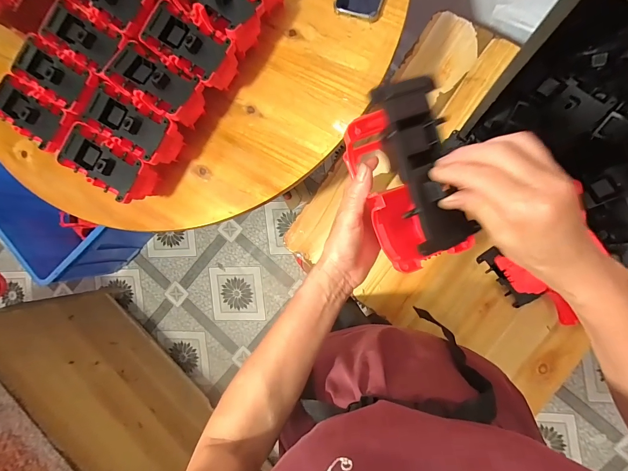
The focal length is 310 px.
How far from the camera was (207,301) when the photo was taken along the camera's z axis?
52.49 inches

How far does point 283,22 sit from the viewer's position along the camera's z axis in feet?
1.892

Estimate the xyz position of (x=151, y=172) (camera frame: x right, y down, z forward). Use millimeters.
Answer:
(-285, -111, 553)

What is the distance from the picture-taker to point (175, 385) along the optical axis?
1.165 metres

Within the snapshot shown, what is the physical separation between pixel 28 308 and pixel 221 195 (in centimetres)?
95.8

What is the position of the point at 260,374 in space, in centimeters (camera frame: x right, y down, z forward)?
(-5.3, 13.8, 31.2)

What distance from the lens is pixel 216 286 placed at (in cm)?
133.5

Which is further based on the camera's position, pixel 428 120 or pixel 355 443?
pixel 428 120

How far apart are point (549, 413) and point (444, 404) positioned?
3.870 feet

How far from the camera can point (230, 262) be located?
132.2cm

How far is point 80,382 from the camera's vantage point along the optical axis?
944 mm

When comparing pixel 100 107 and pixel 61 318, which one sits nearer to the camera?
pixel 100 107

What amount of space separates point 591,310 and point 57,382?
119.5 cm

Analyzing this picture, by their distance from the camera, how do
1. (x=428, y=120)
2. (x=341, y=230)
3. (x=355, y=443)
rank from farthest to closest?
(x=341, y=230)
(x=428, y=120)
(x=355, y=443)

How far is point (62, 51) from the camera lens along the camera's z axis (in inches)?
22.01

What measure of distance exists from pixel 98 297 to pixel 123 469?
26.62 inches

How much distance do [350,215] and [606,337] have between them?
0.729ft

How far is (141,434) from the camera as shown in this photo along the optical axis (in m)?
0.941

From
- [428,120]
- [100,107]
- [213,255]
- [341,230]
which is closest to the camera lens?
[428,120]

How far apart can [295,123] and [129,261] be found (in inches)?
47.06

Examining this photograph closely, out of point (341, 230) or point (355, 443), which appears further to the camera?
point (341, 230)

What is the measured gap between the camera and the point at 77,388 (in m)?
0.923

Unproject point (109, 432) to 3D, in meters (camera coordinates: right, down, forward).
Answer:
(-0.567, 0.546, 0.871)
